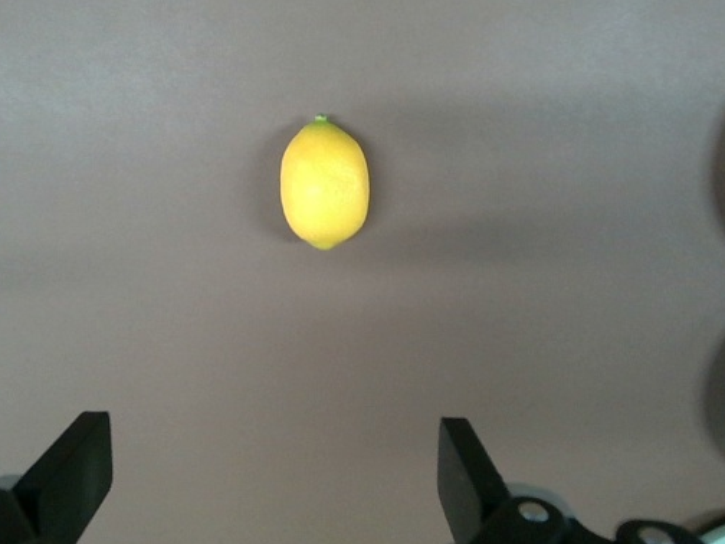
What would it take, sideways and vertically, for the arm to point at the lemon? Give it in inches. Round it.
Before approaching the lemon, the arm must first move 1 inch right and 4 inches up.
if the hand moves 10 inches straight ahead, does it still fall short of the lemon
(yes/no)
no
